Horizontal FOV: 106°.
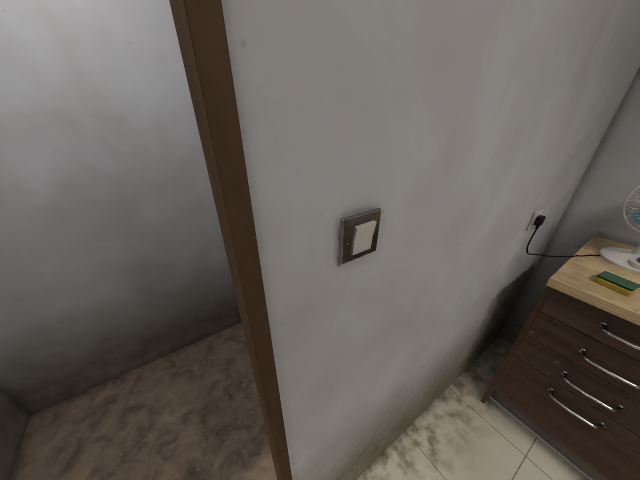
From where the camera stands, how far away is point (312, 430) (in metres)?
0.640

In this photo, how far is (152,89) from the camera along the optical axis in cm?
108.3

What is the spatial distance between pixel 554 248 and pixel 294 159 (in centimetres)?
175.7

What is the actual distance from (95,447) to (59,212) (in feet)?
3.834

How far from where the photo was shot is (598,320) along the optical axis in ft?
2.898

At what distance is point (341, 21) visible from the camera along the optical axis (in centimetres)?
26.4

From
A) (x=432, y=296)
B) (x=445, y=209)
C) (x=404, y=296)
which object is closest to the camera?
(x=445, y=209)

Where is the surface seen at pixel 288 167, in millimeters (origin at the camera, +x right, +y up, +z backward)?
(-39, 89, -298)

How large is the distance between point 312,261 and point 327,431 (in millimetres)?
606

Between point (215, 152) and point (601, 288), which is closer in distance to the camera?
point (215, 152)

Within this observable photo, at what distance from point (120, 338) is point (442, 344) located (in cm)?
175.8

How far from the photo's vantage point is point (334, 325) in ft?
1.632

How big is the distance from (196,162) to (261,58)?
4.070 ft

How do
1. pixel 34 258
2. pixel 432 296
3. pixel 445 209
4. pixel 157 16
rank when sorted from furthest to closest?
1. pixel 34 258
2. pixel 157 16
3. pixel 432 296
4. pixel 445 209

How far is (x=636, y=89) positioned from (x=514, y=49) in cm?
114.1

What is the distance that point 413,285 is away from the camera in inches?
24.82

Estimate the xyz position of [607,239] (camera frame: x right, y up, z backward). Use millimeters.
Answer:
(1418, 2, -1195)

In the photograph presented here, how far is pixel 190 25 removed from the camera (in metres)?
0.196

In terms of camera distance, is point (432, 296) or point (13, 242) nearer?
point (432, 296)

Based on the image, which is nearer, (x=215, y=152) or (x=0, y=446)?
(x=215, y=152)

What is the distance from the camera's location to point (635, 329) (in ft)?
2.668

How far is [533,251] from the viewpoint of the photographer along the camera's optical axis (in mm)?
1283

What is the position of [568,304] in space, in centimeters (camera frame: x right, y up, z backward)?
(96.7, -25.1, -94.2)
